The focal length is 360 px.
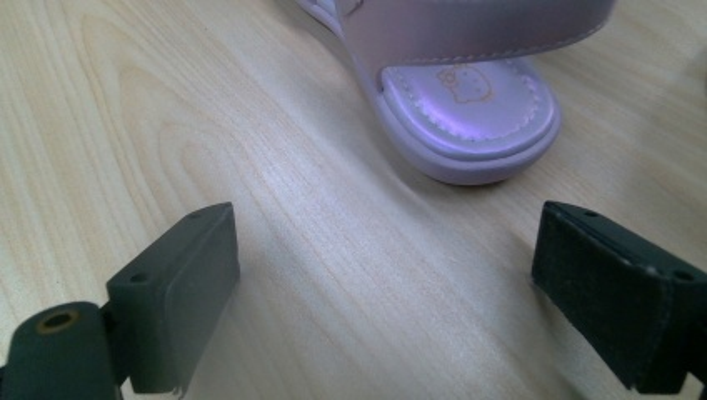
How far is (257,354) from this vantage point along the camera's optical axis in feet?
0.301

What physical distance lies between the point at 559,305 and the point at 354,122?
0.272 ft

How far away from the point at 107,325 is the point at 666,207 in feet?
0.480

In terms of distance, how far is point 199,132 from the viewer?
127 mm

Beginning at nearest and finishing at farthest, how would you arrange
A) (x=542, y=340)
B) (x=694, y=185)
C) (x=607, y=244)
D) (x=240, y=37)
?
(x=607, y=244), (x=542, y=340), (x=694, y=185), (x=240, y=37)

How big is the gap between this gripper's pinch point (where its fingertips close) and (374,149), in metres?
0.025

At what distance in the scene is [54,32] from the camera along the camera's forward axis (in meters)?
0.153

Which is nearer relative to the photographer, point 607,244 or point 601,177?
point 607,244

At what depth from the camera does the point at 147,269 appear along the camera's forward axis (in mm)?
61

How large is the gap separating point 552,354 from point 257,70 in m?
0.135

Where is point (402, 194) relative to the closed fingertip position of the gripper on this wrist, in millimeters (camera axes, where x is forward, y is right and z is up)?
(1, 7, 8)

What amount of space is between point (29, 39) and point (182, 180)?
107mm

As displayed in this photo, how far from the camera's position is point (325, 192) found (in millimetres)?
114

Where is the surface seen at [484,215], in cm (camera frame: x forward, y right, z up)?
(11.0, 4.0, -0.5)

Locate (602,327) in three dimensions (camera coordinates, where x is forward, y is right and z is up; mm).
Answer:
(68, 48, -24)

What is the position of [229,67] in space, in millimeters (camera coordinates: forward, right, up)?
(142, -49, 52)

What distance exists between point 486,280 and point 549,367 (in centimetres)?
2.5

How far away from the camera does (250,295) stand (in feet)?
0.324

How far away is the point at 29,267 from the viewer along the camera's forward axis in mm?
103

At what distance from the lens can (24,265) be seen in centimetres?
10.3

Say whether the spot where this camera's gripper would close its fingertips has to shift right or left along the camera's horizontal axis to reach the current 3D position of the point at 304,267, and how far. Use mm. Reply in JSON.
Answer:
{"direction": "left", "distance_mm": 23}

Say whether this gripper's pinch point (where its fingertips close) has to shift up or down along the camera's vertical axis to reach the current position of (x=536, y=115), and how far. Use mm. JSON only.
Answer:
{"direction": "up", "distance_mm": 31}

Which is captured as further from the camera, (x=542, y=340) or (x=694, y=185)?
(x=694, y=185)

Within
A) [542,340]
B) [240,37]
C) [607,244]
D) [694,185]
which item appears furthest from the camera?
[240,37]

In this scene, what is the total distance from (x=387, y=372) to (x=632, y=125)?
0.386 feet

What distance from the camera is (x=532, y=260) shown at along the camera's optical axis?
0.330 ft

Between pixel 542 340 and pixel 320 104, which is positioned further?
pixel 320 104
